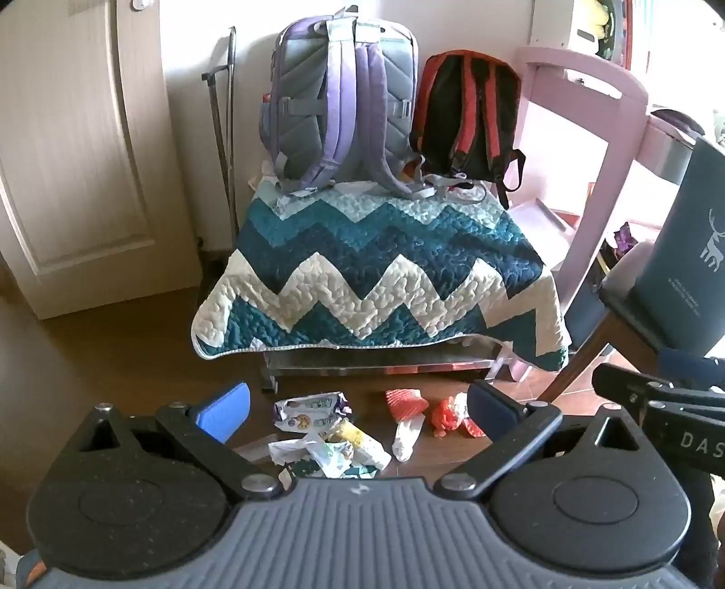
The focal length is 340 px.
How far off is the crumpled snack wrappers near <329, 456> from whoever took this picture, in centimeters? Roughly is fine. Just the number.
58
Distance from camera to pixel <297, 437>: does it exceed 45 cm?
Yes
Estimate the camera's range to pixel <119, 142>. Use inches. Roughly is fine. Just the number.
27
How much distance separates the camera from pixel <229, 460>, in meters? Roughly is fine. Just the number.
0.07
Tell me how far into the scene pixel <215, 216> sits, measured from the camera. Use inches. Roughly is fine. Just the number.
39
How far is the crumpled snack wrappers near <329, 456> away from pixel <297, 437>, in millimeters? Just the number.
185
